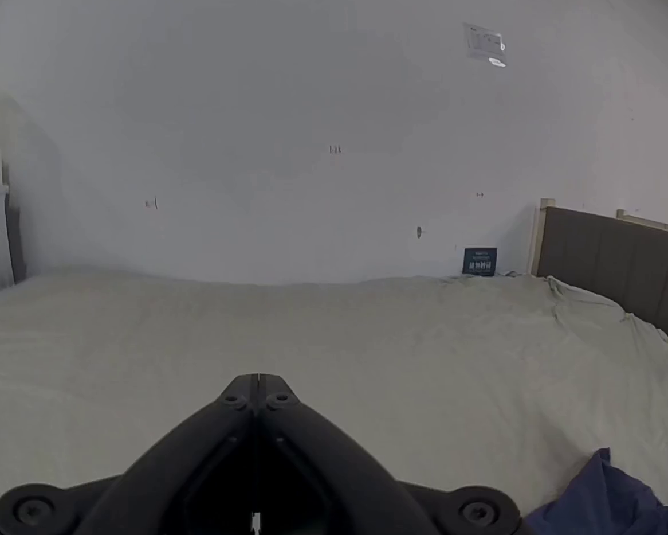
[request] Does the point at (x=444, y=410) appear closer to the camera than the point at (x=185, y=13) in this picture? Write 1 for yes and 0 for no.
[reply] 1
[request] Identify whichever of the point at (x=326, y=410) and the point at (x=314, y=446) lies farther from the camera. Answer in a sentence.
[reply] Between the point at (x=314, y=446) and the point at (x=326, y=410), the one that lies farther from the camera is the point at (x=326, y=410).
[request] I'd like the distance from the camera to the point at (x=380, y=359). Answer in a sentence.
[reply] The picture puts the point at (x=380, y=359) at a depth of 66.0 centimeters.
